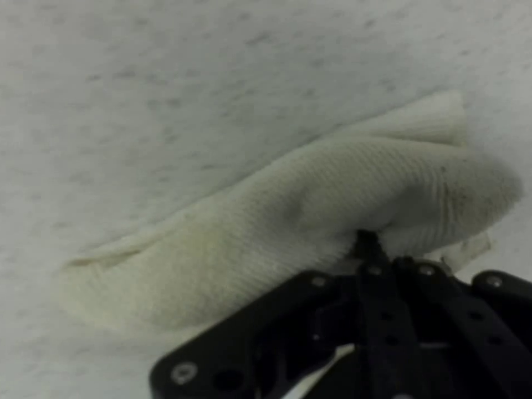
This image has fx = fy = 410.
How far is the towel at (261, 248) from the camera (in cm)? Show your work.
Actual size ≈ 16.6 cm
Edge pixels: (79, 316), (499, 162)
Apparent size = √((499 - 79)² + (316 - 162)²) = 447 px
Depth = focal length × actual size / apparent size = 410 × 16.6 / 447 = 15.2 cm
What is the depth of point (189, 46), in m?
0.120
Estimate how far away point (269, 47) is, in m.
0.127
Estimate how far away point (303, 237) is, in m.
0.153
